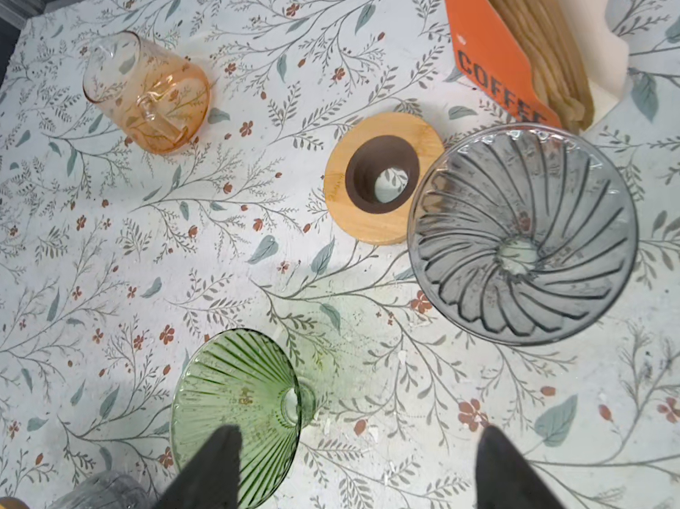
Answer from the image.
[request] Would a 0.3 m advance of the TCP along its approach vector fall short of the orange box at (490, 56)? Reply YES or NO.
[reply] NO
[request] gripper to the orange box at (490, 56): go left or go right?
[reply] right
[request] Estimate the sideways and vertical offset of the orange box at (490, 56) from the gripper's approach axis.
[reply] 0.092 m right and 0.052 m up
